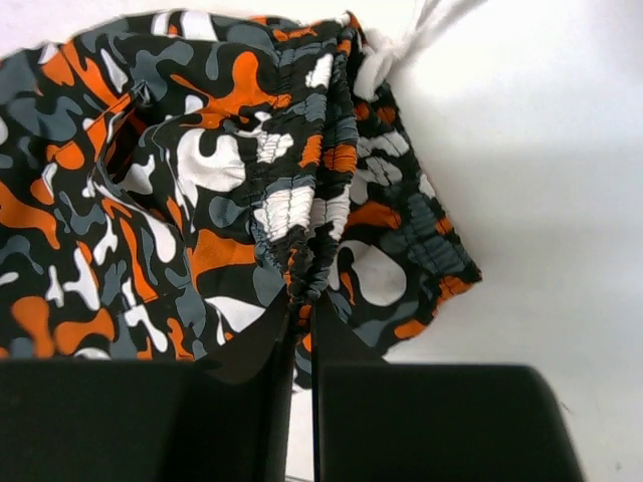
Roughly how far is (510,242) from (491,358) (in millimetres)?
84

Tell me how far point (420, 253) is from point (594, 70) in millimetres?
119

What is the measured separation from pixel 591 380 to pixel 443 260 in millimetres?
133

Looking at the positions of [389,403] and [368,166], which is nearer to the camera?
[389,403]

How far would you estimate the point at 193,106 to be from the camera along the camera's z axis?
212mm

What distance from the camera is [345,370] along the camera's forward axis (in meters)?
0.03

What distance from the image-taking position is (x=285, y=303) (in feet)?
0.39

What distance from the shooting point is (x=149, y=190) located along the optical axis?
8.79 inches

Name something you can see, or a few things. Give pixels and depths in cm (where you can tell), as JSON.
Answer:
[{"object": "white drawstring", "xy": [402, 45], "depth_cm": 20.2}, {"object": "gathered elastic waistband", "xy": [301, 216]}]

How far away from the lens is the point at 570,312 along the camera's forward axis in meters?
0.23

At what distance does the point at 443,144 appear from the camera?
218mm

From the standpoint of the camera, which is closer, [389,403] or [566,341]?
[389,403]

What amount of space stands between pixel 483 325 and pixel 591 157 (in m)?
0.12

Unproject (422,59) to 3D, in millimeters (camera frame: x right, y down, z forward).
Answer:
(53, -98, 205)

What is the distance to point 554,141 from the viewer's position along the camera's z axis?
0.20 m

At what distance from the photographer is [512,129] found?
0.672 ft

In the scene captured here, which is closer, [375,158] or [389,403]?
[389,403]

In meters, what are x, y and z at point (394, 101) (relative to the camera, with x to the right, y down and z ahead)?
(0.037, -0.073, 0.198)
